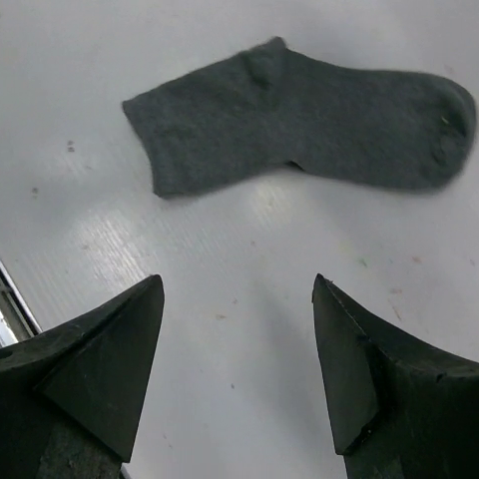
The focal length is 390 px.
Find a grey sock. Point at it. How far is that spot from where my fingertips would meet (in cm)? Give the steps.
Where the fingertips would meet: at (236, 286), depth ≈ 14.9 cm
Grey sock: at (265, 107), depth ≈ 28.7 cm
Forward = object depth - fingertip depth = 28.7 - 14.9 = 13.8 cm
Right of the fingertips ≈ 1.7 cm
Down from the fingertips ≈ -11.4 cm
Total distance = √(forward² + right² + down²) = √(13.8² + 1.7² + (-11.4)²) = 18.0 cm
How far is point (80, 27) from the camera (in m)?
0.295
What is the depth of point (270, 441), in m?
0.267
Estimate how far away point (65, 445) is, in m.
0.074
